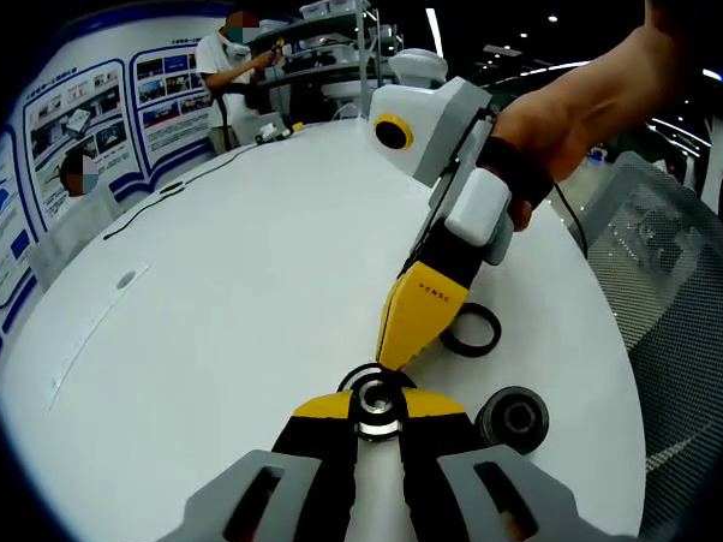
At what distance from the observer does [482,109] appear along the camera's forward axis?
0.12 metres

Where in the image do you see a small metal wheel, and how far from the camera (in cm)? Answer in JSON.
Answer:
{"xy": [376, 398], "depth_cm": 12.6}

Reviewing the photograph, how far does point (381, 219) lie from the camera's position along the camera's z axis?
30.1 centimetres

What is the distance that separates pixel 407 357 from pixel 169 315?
234 mm

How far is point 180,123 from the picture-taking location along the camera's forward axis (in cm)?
150.9

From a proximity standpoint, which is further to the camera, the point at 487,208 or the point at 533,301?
the point at 533,301

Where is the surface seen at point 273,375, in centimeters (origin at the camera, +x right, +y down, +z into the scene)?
(-5.9, 6.9, 15.2)

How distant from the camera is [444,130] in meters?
0.12

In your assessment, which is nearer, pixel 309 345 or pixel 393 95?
pixel 393 95

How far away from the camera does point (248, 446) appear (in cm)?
11.3

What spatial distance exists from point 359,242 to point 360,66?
207.7 cm

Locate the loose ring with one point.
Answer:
[470,328]

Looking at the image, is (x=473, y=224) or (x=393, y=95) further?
(x=393, y=95)

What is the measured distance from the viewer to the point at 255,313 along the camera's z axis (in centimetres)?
19.8

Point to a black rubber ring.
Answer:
(354,374)

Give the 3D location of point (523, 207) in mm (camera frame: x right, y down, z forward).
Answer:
(109, -44, 144)

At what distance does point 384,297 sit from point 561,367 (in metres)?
0.15

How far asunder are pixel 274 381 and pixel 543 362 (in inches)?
7.23

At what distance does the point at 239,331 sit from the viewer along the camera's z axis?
184 mm

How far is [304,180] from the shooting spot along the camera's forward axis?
44.7cm
